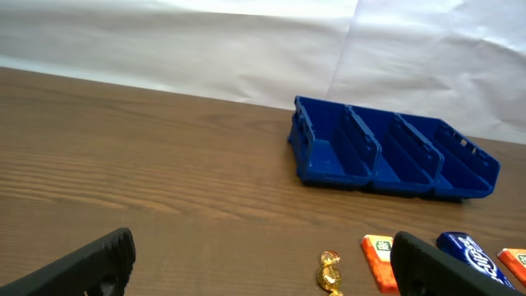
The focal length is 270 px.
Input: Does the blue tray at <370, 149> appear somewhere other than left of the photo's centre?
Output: yes
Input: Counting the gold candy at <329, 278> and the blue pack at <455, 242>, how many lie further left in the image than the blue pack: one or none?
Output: one
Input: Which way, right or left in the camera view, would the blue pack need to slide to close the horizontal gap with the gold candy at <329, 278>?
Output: left
